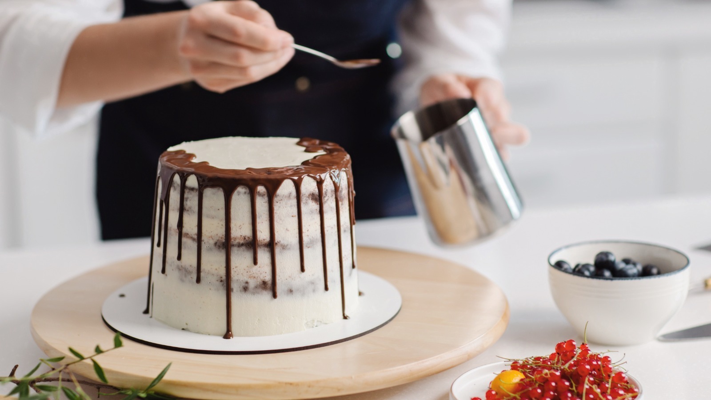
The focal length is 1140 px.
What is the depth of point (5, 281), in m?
1.07
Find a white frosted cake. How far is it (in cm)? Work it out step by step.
Location: (252, 235)
Edge pixels: (149, 274), (352, 199)
Apparent size = sqrt((352 - 149)^2 + (274 - 199)^2) = 216 px
Actual size: about 17.0 cm
Distance = focal length * actual size / apparent size = 1140 * 17.0 / 216 = 89.7 cm
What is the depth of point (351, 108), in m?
1.36
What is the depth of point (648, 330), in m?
0.89
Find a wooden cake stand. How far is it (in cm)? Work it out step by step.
Location: (323, 371)
Edge pixels: (42, 346), (508, 322)
Apparent size = sqrt((508 - 42)^2 + (346 - 322)^2) = 467 px
Actual size: about 35.1 cm
Distance = focal length * actual size / apparent size = 1140 * 35.1 / 467 = 85.7 cm
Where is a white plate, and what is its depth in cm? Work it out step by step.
Location: (317, 337)
Edge pixels: (109, 325), (397, 314)
Apparent size = sqrt((397 - 109)^2 + (325 - 314)^2) = 288 px
Actual size: about 22.6 cm
Distance = focal length * actual size / apparent size = 1140 * 22.6 / 288 = 89.5 cm
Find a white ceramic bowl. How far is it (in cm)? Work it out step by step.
Location: (485, 377)
Edge pixels: (452, 383), (637, 382)
Apparent size = sqrt((637 - 452)^2 + (383 - 382)^2) = 185 px
Actual size: about 13.3 cm
Distance = focal length * actual size / apparent size = 1140 * 13.3 / 185 = 82.0 cm
